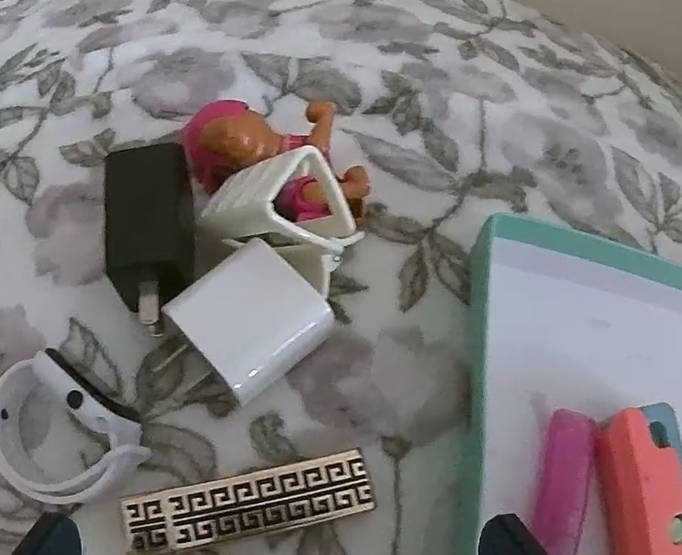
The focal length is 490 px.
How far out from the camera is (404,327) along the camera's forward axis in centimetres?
18.5

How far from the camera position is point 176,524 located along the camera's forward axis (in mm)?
127

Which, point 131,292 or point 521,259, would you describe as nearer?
point 131,292

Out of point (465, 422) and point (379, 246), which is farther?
point (379, 246)

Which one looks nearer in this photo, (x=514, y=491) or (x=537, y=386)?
(x=514, y=491)

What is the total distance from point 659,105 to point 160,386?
0.384 m

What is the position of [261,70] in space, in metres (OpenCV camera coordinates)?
(-0.038, -0.110, 0.240)

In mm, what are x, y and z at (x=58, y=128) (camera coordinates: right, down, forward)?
(-144, -86, 224)

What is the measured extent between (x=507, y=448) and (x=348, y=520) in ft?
0.205

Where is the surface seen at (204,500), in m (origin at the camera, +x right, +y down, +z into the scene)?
(-0.041, 0.066, 0.133)

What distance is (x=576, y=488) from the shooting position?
148mm

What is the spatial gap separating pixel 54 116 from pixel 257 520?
9.12 inches

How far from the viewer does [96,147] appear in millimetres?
219

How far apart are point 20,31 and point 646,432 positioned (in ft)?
1.476

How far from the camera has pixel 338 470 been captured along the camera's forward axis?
14.2 centimetres

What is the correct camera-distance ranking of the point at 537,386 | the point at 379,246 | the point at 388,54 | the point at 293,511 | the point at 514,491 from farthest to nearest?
the point at 388,54 > the point at 379,246 > the point at 537,386 > the point at 514,491 > the point at 293,511

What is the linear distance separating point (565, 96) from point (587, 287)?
0.489ft

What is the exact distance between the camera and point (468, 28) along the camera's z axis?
1.013 ft

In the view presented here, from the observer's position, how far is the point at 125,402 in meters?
0.153

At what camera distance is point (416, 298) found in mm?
192

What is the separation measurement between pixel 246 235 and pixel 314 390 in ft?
0.192

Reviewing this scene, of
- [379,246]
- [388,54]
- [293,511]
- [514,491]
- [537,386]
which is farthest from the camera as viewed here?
[388,54]

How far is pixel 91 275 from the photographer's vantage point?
0.600 feet
